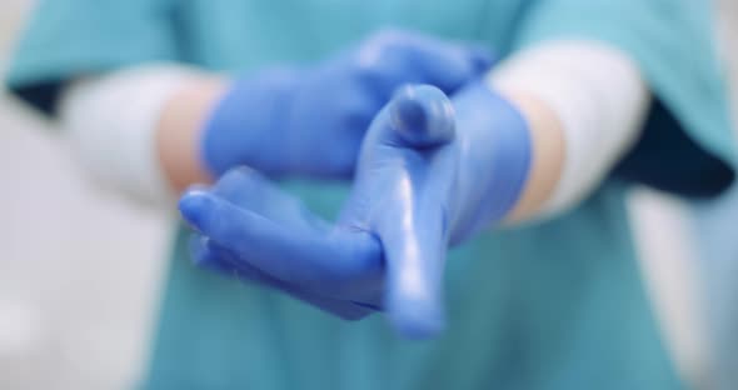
farther target (the white sleeve near (x=582, y=108), the blue nitrile glove near (x=383, y=210)) - The white sleeve.
the white sleeve near (x=582, y=108) grasp width - 8.9 cm.
the blue nitrile glove near (x=383, y=210) width across - 8.8 cm.
